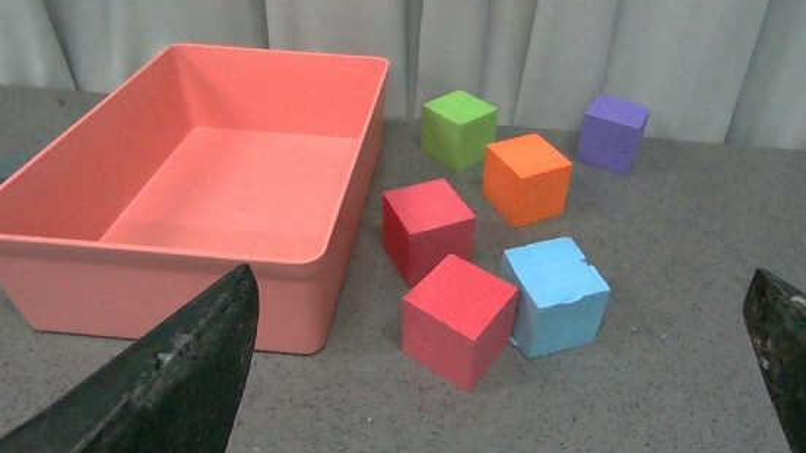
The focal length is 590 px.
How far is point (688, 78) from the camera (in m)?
0.675
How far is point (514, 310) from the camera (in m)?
0.419
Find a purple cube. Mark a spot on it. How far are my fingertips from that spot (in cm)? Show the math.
Where the fingertips would meet: pixel (502, 286), depth ≈ 10.2 cm
Purple cube: pixel (613, 122), depth ≈ 62.8 cm
Forward = object depth - fingertip depth = 62.8 - 10.2 = 52.6 cm
Right of the fingertips ≈ 17.4 cm
Down from the fingertips ≈ -8.2 cm
Straight-line distance = √(forward² + right² + down²) = √(52.6² + 17.4² + (-8.2)²) = 56.0 cm
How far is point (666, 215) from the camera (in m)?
0.594
